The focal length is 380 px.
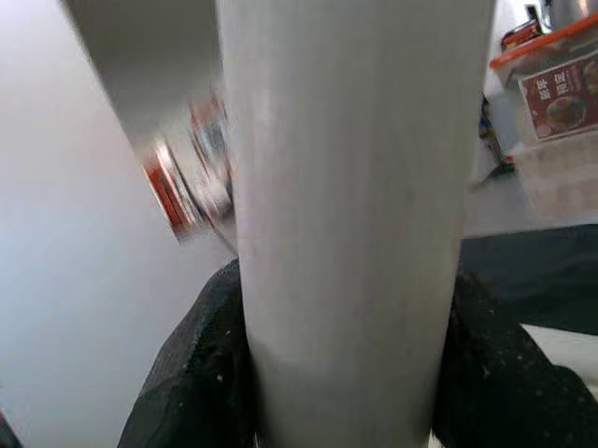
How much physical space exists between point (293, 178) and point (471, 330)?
0.04 m

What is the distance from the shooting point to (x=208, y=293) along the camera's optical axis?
0.232ft

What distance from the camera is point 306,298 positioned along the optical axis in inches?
2.16

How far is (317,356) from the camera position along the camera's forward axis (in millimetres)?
57

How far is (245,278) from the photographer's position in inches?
2.42

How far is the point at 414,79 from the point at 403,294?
0.03 meters

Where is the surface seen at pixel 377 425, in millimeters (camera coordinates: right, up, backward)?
(13, -33, -61)

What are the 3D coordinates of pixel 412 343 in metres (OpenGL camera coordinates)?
(0.018, -0.018, -0.057)

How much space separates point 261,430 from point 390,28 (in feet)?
0.22

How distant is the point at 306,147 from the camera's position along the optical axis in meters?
0.05

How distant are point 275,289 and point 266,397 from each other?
0.81 inches

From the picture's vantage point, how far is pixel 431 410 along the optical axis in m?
0.07

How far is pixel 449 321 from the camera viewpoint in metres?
0.06

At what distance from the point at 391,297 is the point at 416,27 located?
38 millimetres

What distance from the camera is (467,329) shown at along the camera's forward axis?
0.06 meters

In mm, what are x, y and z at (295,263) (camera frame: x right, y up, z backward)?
(0, -6, -54)

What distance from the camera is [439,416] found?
0.07 meters
